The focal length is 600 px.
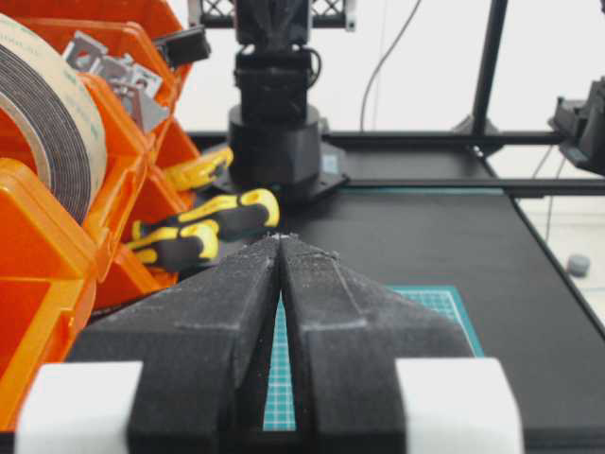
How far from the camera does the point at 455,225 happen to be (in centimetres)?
71.4

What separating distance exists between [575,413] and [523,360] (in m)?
0.063

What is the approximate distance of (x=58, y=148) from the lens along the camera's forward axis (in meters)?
0.245

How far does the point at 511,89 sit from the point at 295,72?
120.2cm

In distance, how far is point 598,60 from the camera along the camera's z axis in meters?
1.596

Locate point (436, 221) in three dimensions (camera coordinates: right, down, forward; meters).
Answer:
(0.174, -0.002, 0.723)

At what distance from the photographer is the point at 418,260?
64.8 cm

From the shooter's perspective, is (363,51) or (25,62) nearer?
(25,62)

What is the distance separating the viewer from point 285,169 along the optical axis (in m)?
0.665

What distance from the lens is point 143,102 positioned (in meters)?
0.331

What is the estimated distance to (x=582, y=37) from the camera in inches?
61.55

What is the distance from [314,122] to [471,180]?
0.254 meters

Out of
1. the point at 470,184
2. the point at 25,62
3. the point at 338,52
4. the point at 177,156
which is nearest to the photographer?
the point at 25,62

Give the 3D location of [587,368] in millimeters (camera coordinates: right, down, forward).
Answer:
(251, 123, 507)

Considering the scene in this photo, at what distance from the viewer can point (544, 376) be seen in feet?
1.636

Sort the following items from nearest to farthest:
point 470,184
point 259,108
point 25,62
point 25,62
point 259,108
point 470,184

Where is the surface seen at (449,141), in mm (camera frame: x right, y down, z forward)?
(237, -123, 902)

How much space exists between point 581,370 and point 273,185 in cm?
35.6

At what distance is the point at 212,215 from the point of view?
395 mm

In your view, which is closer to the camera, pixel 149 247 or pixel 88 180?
pixel 88 180

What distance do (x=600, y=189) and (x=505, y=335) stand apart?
0.295m

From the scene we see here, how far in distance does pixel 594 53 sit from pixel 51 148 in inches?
65.72

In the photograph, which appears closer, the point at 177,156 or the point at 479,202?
the point at 177,156
